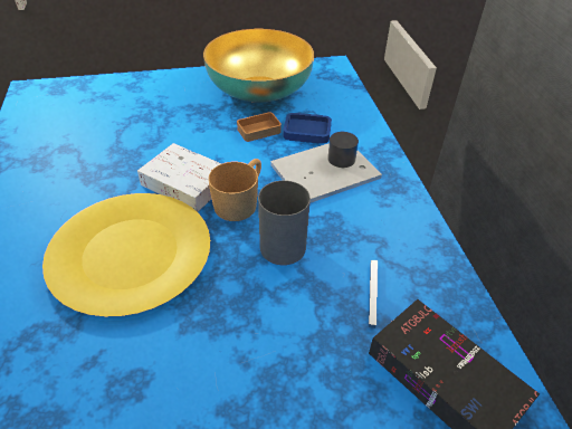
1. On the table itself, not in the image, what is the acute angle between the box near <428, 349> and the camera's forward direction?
About 43 deg
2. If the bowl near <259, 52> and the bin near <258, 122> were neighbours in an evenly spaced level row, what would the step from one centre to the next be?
About 0.16 m
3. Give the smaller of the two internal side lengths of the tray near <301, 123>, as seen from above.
About 0.06 m
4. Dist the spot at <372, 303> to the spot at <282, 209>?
About 0.20 m
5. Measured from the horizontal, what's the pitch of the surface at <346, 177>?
About 0 deg
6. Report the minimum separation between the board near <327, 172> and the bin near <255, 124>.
About 0.08 m
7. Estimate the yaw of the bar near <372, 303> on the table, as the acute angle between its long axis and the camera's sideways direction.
About 82 deg
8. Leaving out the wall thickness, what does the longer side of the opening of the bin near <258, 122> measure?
About 0.07 m
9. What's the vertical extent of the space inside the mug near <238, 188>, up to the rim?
About 0.06 m
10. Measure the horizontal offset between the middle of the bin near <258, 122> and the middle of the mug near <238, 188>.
About 0.22 m
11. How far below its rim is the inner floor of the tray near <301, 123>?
About 0.01 m
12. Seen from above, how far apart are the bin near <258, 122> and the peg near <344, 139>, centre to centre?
About 0.18 m
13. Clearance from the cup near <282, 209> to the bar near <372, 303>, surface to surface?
About 0.10 m
